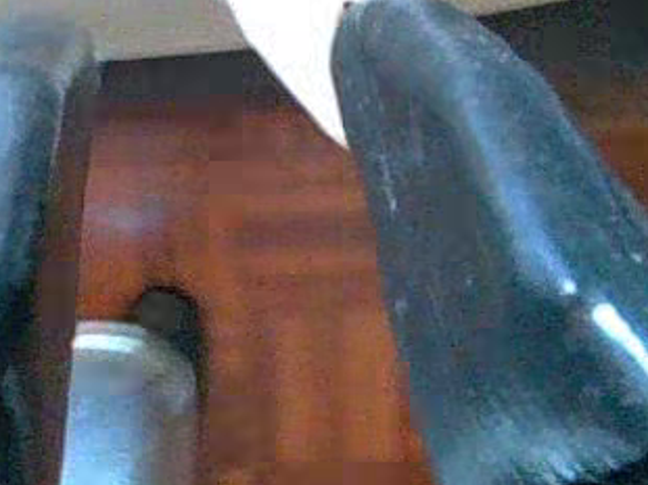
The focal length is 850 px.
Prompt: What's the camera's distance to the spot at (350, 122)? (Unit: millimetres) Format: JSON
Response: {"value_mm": 100}

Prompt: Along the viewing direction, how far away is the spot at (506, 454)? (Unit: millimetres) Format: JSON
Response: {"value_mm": 67}

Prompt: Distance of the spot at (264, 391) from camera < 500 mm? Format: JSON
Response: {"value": false}

